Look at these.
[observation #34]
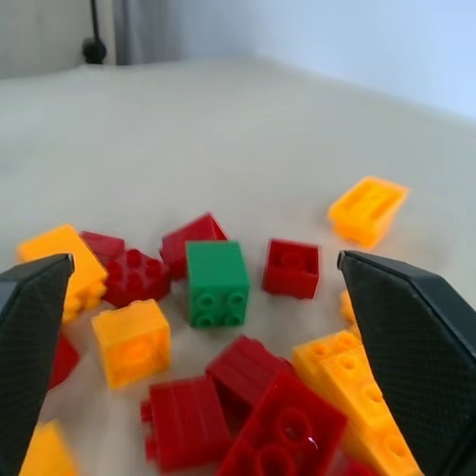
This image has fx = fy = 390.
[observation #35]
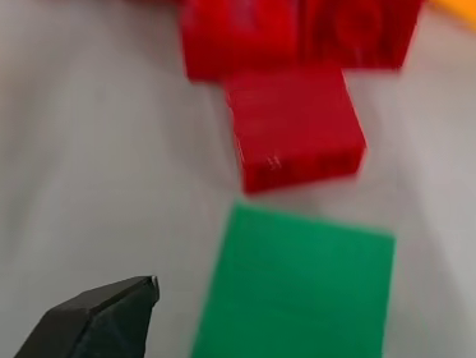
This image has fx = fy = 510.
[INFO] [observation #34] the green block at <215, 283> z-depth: 20.4 cm.
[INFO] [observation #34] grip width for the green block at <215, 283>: 3.2 cm.
